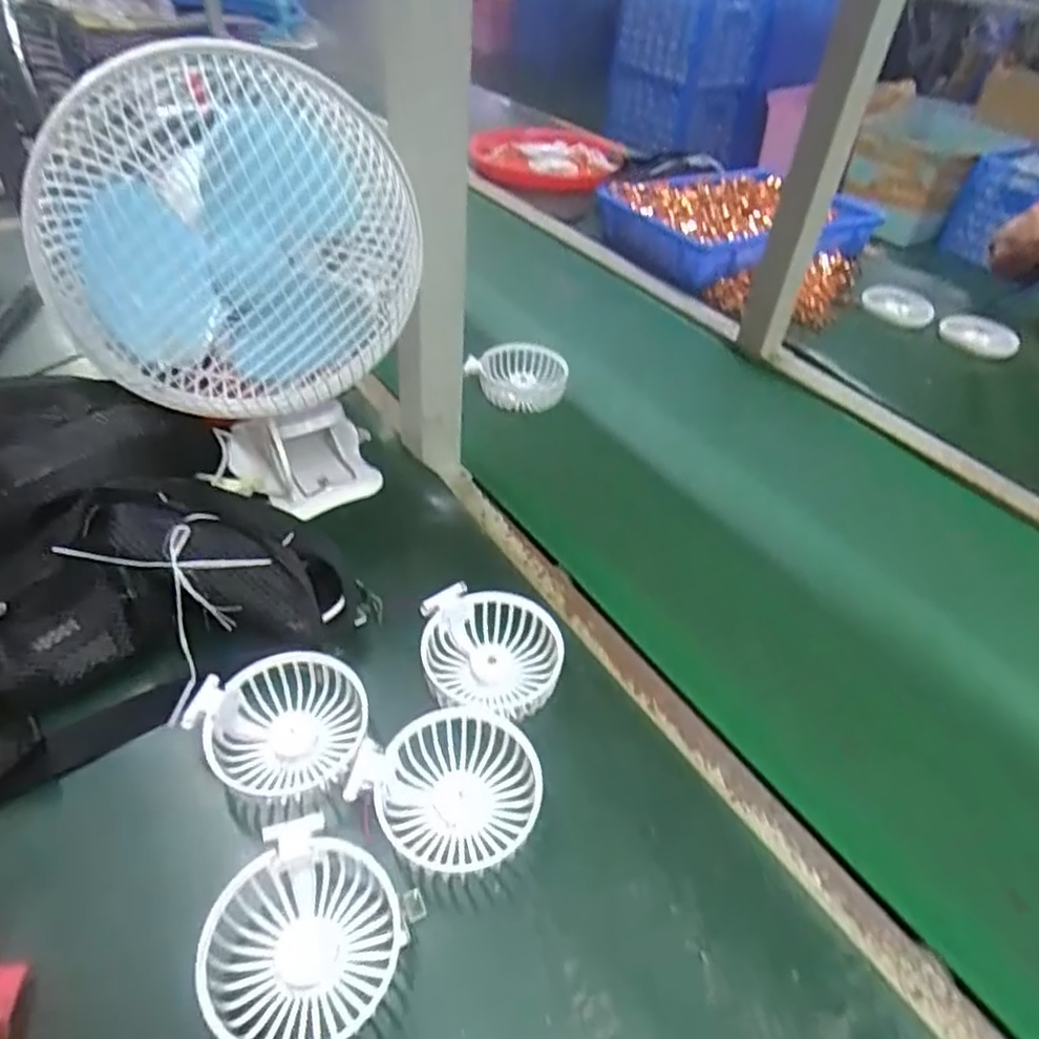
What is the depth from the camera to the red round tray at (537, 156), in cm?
125.5
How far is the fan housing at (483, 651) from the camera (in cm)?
45.5
